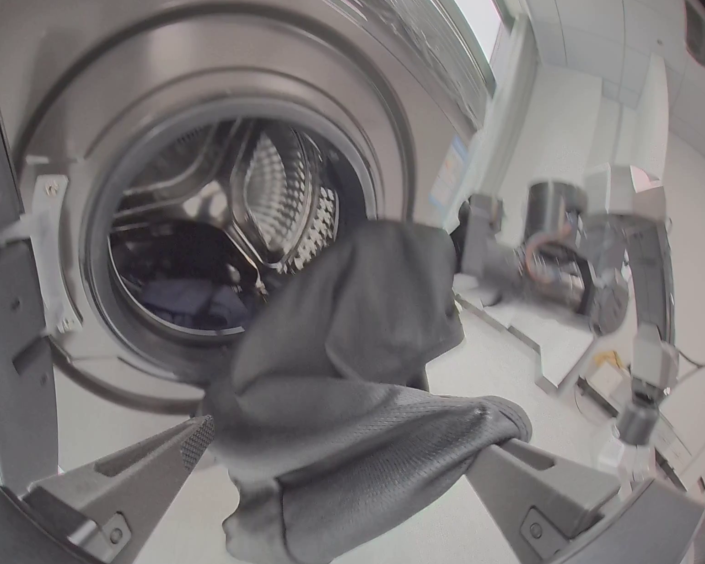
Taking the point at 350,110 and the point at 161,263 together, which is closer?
the point at 350,110

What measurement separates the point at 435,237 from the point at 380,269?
0.046 m

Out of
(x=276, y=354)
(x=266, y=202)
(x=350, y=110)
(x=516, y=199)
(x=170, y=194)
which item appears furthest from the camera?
(x=516, y=199)

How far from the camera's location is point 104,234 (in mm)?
112

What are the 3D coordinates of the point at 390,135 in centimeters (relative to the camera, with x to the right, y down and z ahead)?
(4.6, -16.4, 24.5)

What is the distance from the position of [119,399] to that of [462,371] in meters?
1.378

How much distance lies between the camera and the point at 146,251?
1.189 ft

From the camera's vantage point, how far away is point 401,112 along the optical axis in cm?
23.3

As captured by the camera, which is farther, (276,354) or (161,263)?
(161,263)

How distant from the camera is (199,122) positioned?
0.413 ft

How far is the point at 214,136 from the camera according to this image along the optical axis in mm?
349

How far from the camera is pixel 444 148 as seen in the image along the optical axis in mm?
310

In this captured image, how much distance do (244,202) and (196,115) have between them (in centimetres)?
33.8

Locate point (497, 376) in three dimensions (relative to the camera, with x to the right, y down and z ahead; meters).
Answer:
(0.893, 0.552, 1.277)

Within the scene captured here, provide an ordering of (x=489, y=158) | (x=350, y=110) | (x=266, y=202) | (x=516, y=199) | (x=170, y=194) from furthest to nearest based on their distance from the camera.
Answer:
(x=516, y=199) > (x=489, y=158) > (x=266, y=202) > (x=170, y=194) > (x=350, y=110)

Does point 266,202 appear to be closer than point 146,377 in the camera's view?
No

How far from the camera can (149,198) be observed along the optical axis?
1.036 ft

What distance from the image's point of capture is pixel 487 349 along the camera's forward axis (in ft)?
5.270

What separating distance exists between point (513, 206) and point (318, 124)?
2407mm

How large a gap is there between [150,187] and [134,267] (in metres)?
0.172

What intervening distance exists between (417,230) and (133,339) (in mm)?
263

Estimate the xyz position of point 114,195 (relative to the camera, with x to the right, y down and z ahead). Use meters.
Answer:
(-0.157, -0.063, 0.108)

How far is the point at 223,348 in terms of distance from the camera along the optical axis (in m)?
0.296
